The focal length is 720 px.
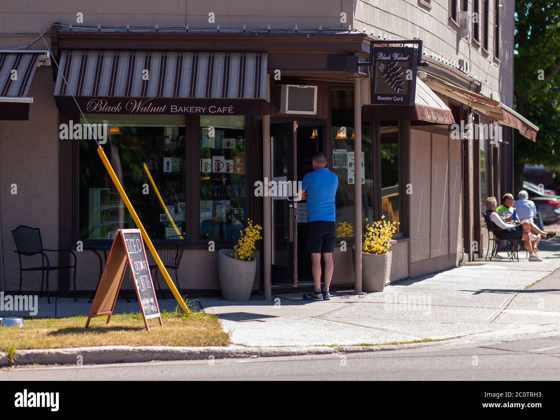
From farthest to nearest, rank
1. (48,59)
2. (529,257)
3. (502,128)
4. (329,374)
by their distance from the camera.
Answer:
(502,128), (529,257), (48,59), (329,374)

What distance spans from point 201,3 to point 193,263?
3872mm

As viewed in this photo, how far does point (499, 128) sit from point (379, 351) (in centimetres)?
1401

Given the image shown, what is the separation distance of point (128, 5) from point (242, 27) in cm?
170

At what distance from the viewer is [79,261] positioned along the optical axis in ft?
34.6

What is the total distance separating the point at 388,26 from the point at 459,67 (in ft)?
13.0

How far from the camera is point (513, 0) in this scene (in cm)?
2157

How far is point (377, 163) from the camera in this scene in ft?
39.8

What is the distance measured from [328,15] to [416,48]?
1424 mm

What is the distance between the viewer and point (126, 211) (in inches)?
427

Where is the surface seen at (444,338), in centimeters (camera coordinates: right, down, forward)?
(182, 142, 796)

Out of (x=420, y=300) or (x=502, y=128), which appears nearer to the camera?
(x=420, y=300)

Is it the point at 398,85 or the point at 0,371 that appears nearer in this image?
the point at 0,371

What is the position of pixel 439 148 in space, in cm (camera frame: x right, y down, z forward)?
(323, -125, 1449)

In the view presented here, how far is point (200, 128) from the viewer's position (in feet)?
35.7

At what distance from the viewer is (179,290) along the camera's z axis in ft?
35.3

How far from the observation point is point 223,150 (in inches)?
432

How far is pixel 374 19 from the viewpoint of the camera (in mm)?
11645

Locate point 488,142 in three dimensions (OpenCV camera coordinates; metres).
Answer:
(5.48, -1.77, 18.91)

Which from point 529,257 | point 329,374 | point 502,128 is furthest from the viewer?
point 502,128

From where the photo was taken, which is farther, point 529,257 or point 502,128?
point 502,128

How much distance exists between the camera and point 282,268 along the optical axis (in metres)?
11.0

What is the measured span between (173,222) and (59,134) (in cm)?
210
